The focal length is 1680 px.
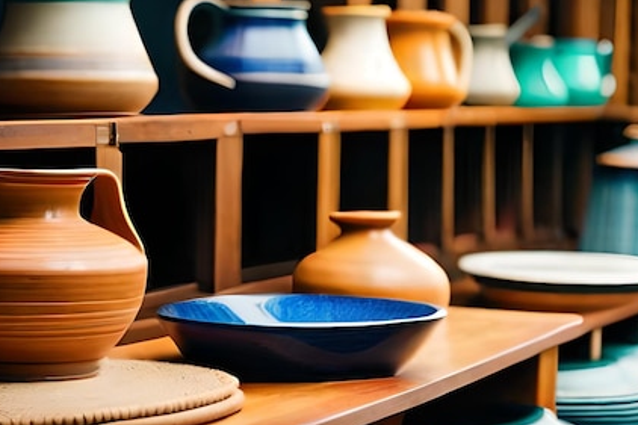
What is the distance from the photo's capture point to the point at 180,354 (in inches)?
79.8

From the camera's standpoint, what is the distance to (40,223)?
67.8 inches

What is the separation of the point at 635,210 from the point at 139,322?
134 cm

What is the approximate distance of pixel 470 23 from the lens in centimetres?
360

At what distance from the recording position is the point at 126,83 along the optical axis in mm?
2044

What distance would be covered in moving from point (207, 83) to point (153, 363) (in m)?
0.61

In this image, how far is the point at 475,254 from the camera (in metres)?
3.12

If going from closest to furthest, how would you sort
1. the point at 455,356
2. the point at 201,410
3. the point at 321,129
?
the point at 201,410 → the point at 455,356 → the point at 321,129

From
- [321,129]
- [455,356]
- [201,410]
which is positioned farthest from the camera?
[321,129]

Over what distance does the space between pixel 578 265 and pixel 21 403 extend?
1.70 meters

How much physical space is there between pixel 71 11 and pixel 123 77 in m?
0.10

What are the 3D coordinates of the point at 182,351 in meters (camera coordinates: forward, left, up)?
(1.94, 0.16, -0.16)

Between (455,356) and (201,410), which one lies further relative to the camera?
(455,356)

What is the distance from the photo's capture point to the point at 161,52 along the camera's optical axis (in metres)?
2.76

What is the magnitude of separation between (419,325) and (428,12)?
1108 mm

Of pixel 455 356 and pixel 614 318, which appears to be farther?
pixel 614 318

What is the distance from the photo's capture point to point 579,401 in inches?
104

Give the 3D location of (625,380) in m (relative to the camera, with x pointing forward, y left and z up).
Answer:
(2.69, -0.49, -0.27)

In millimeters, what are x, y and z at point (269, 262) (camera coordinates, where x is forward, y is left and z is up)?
(2844, 83, -84)

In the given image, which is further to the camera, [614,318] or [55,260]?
[614,318]

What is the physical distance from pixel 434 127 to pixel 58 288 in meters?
1.60

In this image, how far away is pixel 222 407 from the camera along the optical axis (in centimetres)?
166

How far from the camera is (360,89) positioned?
2679 mm
